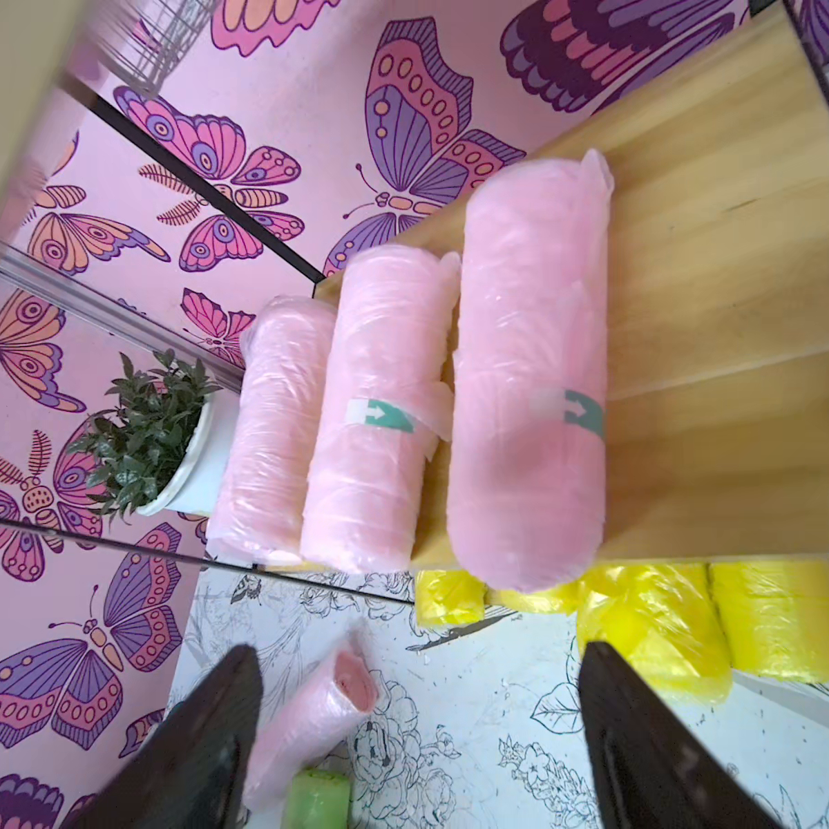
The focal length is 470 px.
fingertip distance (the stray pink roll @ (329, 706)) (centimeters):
32.9
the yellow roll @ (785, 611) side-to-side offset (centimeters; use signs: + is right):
16.6
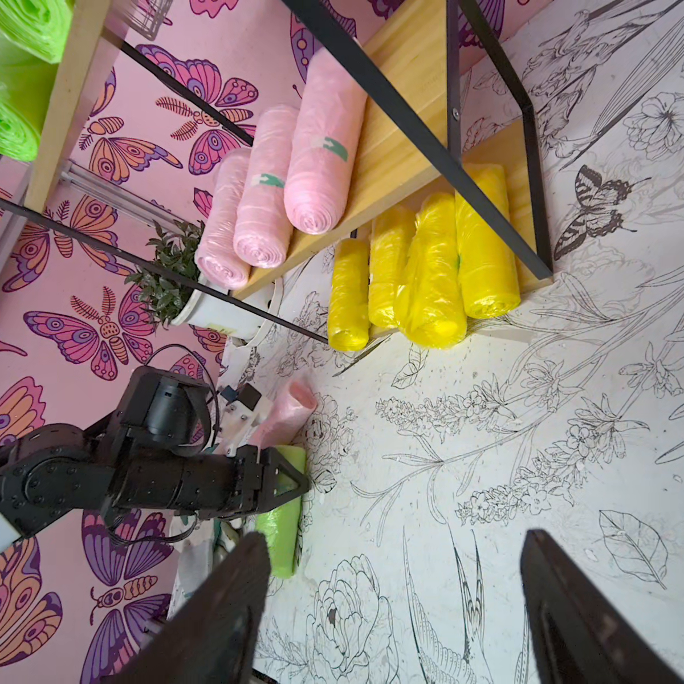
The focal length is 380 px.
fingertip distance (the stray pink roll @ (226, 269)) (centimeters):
34.4
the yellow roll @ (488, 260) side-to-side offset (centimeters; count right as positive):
8.3
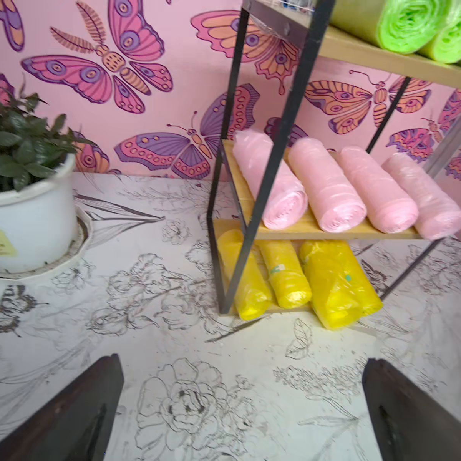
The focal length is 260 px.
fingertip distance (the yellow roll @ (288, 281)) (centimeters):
31.6
